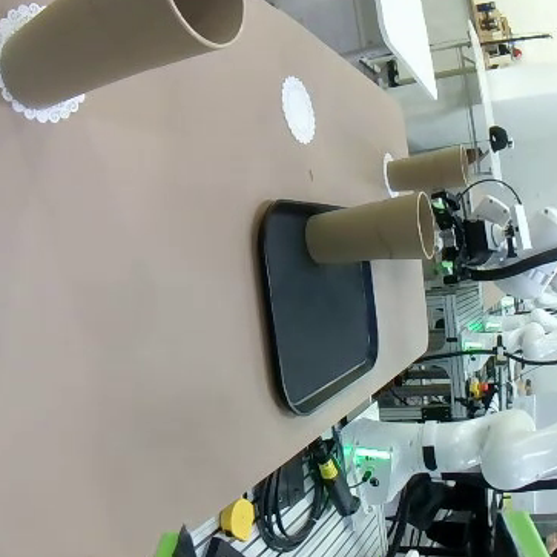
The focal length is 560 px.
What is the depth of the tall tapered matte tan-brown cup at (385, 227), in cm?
73.4
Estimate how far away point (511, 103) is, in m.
4.03
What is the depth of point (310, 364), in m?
0.72
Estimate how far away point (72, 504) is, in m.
0.35
